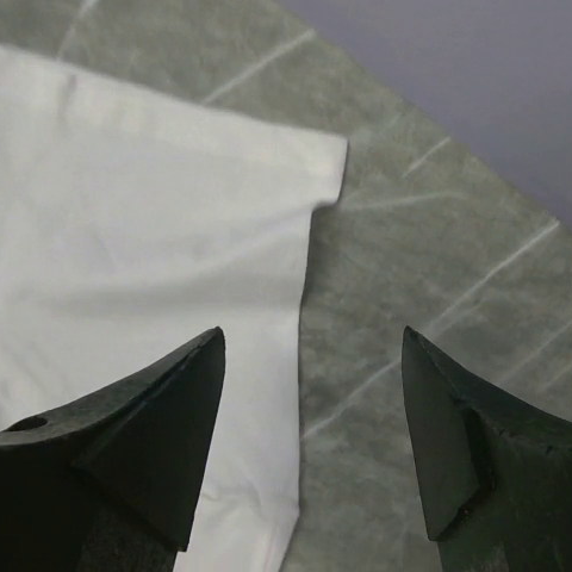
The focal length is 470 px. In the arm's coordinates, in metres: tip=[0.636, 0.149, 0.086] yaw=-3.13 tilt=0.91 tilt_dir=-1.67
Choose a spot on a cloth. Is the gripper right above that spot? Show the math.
Cloth: at (120, 219)
Going straight down, the gripper lands at: (298, 328)
Error right in the picture ≈ -0.077 m
Error up in the picture ≈ 0.047 m
Picture right, in the arm's axes = (cos(yaw), sin(yaw)) = (cos(-3.13), sin(-3.13)) = (-1.000, -0.012)
Picture up, in the arm's axes = (-sin(yaw), cos(yaw)) = (0.012, -1.000)
Move = error right · picture right + error up · picture up = -0.077 · (-1.000, -0.012) + 0.047 · (0.012, -1.000) = (0.078, -0.046) m
New position = tip + move = (0.636, 0.149) + (0.078, -0.046) = (0.714, 0.103) m
Distance to move = √(0.078² + (-0.046)²) = 0.091 m
Lined up (within 0.02 m)? 0.091 ≥ 0.02, so no
